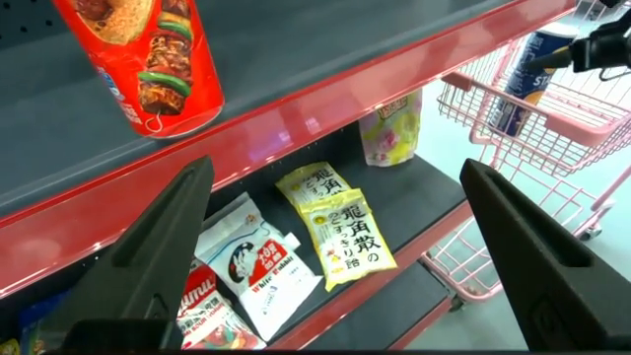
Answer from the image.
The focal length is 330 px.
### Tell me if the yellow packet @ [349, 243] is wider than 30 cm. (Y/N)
N

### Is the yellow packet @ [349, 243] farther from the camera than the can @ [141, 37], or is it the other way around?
the yellow packet

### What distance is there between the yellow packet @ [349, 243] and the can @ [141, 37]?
about 49.9 cm

